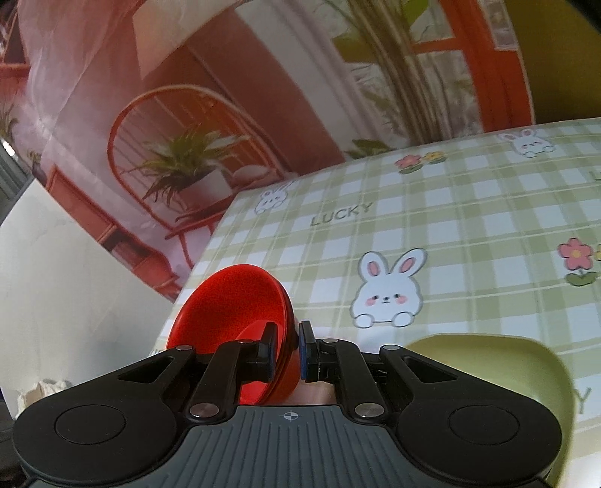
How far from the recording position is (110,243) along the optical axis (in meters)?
0.853

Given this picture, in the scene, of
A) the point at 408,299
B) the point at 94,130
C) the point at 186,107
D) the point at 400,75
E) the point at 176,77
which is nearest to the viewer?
the point at 408,299

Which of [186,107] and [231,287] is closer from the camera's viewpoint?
[231,287]

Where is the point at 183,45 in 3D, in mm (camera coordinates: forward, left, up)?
(360, 183, 381)

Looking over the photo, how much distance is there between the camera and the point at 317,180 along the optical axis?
0.504m

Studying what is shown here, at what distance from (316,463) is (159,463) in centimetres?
2.9

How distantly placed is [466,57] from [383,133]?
0.226 m

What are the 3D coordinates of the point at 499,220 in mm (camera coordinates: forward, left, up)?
(242, -233, 45)

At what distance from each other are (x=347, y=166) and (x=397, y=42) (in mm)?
248

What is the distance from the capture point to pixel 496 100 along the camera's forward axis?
12.43 inches

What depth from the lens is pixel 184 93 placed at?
44.7 cm

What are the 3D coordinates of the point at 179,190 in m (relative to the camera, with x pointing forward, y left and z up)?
(0.674, 0.278, 0.186)

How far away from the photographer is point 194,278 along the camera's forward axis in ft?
1.629

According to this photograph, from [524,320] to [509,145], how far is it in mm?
289

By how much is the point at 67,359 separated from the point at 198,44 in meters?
1.284

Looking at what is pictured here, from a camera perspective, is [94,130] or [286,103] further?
[94,130]

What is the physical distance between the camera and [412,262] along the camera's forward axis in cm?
27.8

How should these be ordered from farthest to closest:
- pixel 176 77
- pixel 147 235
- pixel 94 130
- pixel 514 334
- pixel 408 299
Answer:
pixel 147 235 → pixel 94 130 → pixel 176 77 → pixel 408 299 → pixel 514 334

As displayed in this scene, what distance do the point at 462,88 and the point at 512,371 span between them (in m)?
0.433

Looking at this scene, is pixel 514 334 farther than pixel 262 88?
No

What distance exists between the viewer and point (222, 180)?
647mm

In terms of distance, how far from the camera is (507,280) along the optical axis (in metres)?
0.201

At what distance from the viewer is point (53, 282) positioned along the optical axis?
863 millimetres
